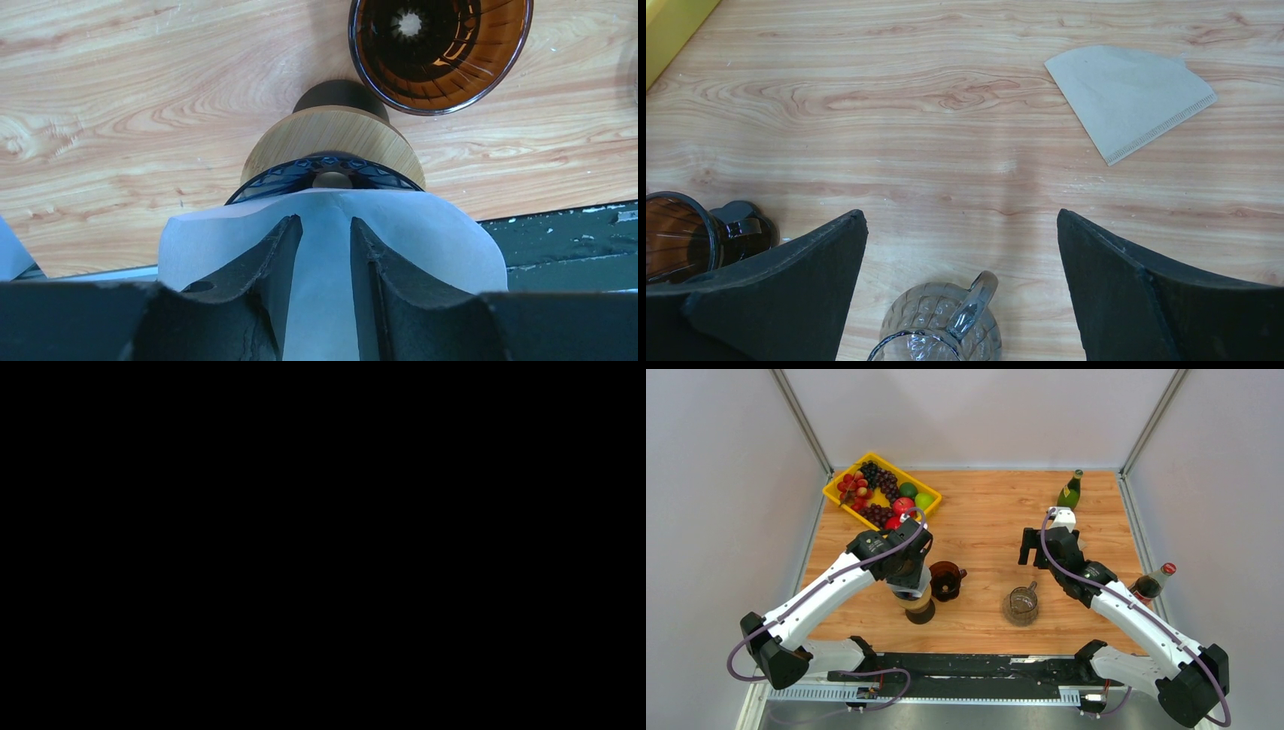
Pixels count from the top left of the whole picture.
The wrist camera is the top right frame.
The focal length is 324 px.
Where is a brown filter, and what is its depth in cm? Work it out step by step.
Position in the image: (1128, 98)
Opposite edges: (1076, 115), (1169, 57)
Size in the image = √((1169 - 1076)² + (115 - 57)²) = 110 px
Physical size ≈ 10.4 cm
Depth = focal length × physical size / size in the image = 324 × 10.4 / 110 = 30.6 cm
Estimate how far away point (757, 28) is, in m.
0.37
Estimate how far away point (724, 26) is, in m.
0.38
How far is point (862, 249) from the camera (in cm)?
14.6
